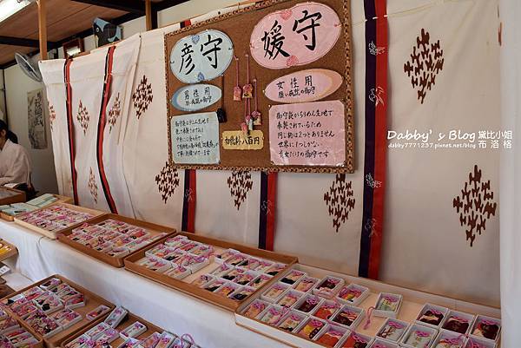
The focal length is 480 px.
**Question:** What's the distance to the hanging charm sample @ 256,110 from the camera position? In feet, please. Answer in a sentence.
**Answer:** The photo places the hanging charm sample @ 256,110 at a depth of 5.6 ft.

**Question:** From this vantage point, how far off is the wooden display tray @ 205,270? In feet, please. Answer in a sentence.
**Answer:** The wooden display tray @ 205,270 lies at roughly 5.5 ft from the camera.

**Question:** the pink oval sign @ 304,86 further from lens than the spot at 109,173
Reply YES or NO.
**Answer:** NO

